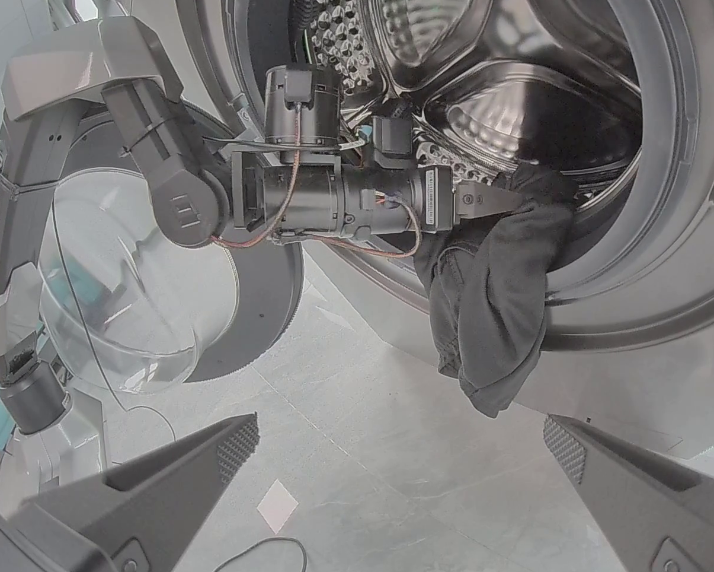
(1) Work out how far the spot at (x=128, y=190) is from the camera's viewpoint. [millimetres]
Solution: roughly 286mm
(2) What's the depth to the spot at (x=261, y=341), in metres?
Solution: roughly 0.454m
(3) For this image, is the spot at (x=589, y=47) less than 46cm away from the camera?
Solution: yes
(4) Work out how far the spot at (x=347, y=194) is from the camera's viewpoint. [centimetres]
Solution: roughly 19.8cm
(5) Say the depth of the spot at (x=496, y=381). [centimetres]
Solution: roughly 26.0cm
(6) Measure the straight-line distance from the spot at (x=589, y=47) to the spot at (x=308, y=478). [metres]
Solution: roughly 0.829m
